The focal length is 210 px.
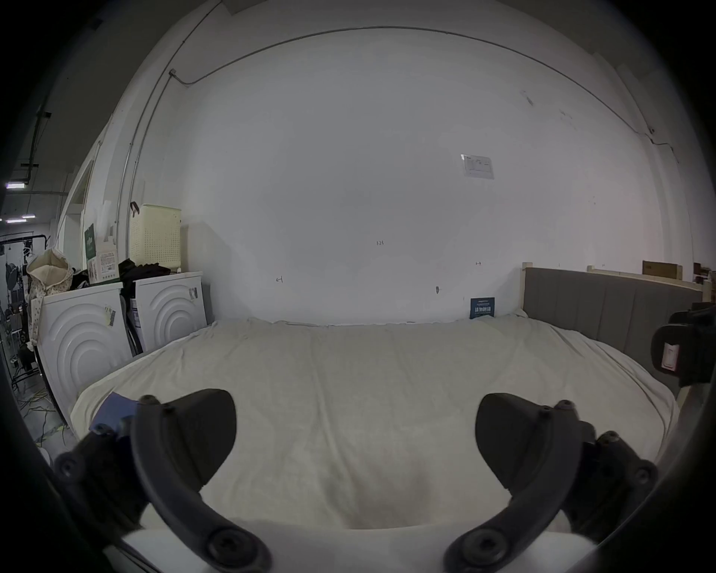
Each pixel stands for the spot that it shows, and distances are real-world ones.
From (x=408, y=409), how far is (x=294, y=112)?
5.860 feet

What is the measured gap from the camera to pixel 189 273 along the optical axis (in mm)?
1111

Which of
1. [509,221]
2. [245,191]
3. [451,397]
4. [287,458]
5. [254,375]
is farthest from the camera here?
[245,191]

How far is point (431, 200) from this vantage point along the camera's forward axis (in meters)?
1.147

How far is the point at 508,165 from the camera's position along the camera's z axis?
1052 millimetres

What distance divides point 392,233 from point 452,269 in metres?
0.416

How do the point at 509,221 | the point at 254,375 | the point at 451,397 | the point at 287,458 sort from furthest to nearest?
the point at 509,221 > the point at 254,375 > the point at 451,397 > the point at 287,458

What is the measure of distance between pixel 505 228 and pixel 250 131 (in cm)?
192.9

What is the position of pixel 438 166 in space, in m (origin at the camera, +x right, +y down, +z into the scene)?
(0.495, -0.748, 1.114)

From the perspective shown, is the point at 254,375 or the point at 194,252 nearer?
the point at 254,375

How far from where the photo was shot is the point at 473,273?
1172 mm

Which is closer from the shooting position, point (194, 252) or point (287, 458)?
point (287, 458)

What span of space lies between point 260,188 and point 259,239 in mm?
357

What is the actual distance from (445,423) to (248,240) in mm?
1433

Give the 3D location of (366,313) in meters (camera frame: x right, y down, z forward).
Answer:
(0.045, 0.157, 1.258)

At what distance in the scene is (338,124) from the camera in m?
1.131

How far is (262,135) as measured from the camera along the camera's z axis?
118.1 cm

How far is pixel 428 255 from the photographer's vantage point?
3.899 ft

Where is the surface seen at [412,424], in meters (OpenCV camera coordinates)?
(0.116, 0.295, 0.387)

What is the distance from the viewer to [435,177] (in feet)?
3.690

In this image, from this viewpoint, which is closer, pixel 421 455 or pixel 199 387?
pixel 421 455

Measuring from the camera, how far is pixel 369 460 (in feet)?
0.980

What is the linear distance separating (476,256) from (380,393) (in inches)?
40.68
